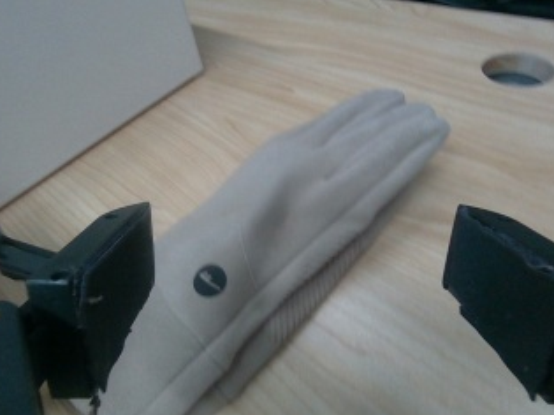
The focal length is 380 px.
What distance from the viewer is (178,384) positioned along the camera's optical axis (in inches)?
6.40

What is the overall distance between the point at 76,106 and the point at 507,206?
301 millimetres

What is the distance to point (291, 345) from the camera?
18.3cm

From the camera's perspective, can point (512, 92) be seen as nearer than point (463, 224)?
No

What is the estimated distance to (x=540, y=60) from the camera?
30.9 cm

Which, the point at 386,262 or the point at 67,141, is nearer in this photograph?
the point at 386,262

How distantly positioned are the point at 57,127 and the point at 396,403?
0.933 feet

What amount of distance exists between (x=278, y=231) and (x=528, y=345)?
130 mm

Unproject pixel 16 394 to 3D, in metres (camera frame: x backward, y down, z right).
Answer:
(-0.047, 0.024, -0.033)

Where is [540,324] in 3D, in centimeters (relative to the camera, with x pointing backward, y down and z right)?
(-7.0, 2.1, 4.7)

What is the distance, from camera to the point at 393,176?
0.205m

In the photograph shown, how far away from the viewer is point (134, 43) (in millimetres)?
299

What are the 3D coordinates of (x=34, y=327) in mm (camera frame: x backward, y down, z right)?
(-64, 21, -42)

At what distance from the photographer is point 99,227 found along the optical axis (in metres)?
0.081

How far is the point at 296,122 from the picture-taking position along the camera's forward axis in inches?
11.69

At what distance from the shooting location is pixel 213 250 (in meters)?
0.175

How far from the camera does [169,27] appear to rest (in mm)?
318

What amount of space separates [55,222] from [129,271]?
214 mm

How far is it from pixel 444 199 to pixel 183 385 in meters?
0.174

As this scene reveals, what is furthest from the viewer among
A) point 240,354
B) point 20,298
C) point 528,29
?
point 528,29

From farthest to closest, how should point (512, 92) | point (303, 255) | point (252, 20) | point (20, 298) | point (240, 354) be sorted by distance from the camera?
point (252, 20), point (512, 92), point (20, 298), point (303, 255), point (240, 354)

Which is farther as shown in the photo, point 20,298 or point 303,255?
point 20,298

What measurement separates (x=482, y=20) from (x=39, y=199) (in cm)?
41.4
